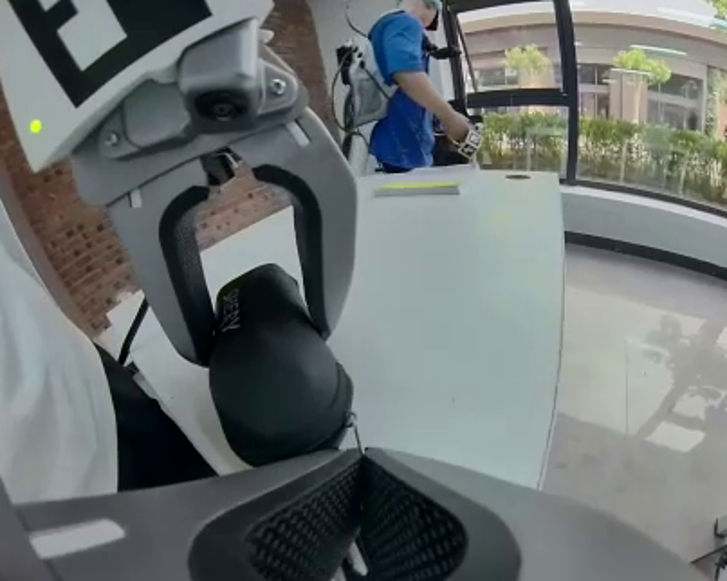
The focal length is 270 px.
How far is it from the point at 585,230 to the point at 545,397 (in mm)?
2207

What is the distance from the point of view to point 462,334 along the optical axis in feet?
0.613

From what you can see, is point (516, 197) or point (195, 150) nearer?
point (195, 150)

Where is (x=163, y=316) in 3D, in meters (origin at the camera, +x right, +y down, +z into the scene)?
(-0.098, 0.011, 0.115)

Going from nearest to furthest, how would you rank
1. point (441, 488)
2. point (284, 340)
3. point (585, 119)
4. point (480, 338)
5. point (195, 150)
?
point (441, 488), point (195, 150), point (284, 340), point (480, 338), point (585, 119)

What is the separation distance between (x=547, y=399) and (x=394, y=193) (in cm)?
50.0

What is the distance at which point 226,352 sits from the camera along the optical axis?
0.399 ft

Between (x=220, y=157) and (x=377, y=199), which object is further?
(x=377, y=199)

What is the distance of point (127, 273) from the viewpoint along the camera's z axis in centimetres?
132.9

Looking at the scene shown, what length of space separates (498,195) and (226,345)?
48.1cm

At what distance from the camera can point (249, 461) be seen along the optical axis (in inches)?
3.99

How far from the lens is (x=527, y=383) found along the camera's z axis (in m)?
0.139

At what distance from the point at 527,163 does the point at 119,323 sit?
2701 millimetres

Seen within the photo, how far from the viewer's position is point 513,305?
200 millimetres

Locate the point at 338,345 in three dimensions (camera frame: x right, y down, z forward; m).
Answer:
(-0.019, 0.042, 0.205)

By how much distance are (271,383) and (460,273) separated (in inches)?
8.12

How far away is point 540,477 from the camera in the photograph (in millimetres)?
96

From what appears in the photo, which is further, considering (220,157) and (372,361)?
(372,361)

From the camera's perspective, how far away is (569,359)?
3.302ft

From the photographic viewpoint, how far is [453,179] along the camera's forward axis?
564 mm

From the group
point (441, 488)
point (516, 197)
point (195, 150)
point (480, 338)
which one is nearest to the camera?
point (441, 488)

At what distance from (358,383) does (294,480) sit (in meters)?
0.100

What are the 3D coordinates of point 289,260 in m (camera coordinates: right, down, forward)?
(-0.104, -0.043, 0.380)
